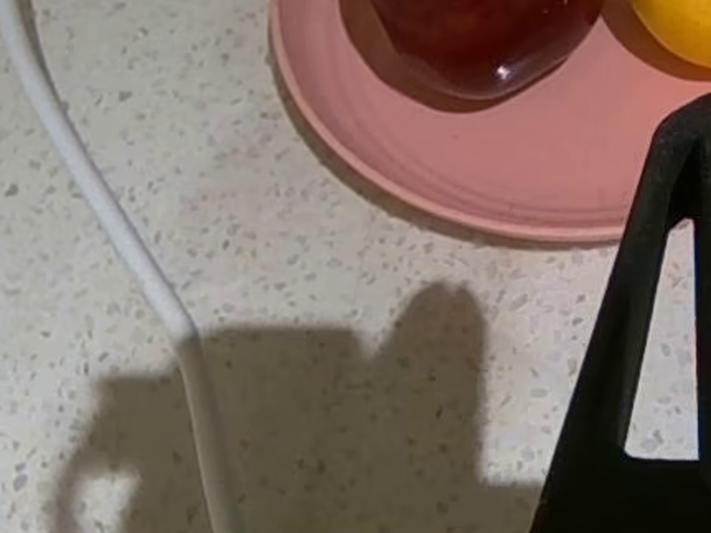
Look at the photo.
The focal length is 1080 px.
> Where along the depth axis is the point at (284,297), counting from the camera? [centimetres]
34cm.
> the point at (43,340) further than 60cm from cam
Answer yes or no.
No.
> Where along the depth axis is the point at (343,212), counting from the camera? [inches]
14in.
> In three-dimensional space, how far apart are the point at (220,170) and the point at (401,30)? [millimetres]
87mm.
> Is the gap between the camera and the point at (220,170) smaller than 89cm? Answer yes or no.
Yes.
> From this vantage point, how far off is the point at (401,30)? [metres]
0.31m.
